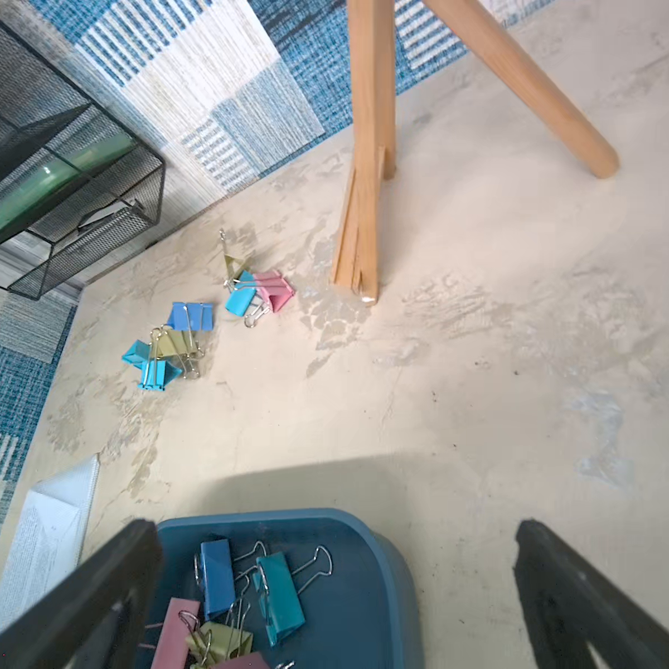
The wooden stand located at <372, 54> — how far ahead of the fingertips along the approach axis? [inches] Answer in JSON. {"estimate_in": 7.6}
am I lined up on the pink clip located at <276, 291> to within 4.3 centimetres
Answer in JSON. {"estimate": false}
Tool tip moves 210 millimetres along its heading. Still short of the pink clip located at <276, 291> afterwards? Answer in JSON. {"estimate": true}
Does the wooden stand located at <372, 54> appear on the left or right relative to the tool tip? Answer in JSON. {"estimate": "right"}
